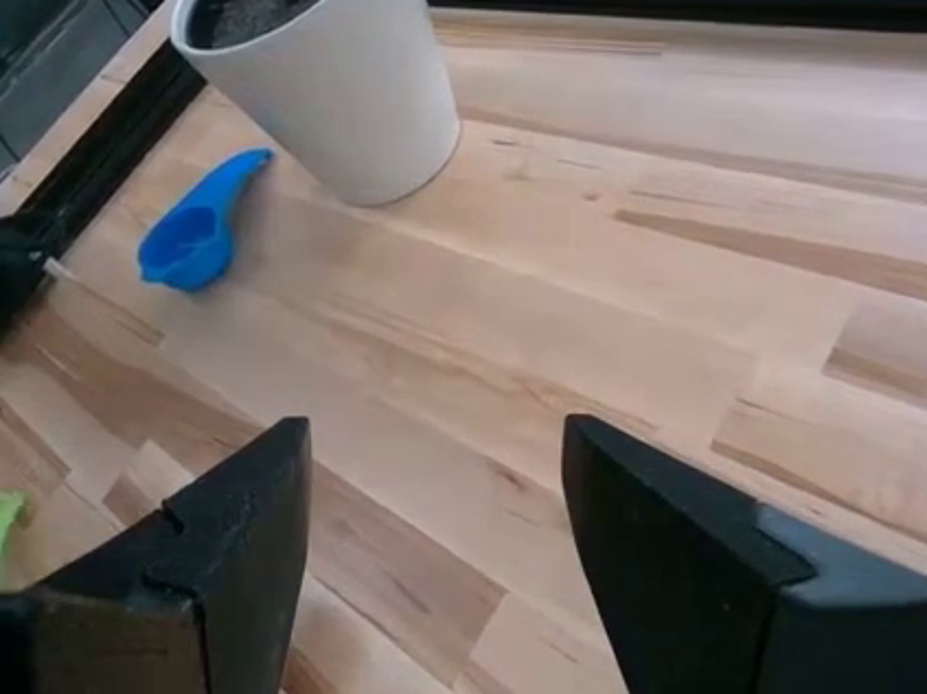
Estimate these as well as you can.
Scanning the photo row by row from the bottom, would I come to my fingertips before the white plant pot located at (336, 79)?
yes
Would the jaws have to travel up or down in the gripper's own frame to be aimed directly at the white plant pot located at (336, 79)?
up
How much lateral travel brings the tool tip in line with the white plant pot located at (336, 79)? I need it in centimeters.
3.0 cm left
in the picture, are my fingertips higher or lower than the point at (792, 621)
higher
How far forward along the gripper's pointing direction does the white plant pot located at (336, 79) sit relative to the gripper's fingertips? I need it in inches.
10.6 in
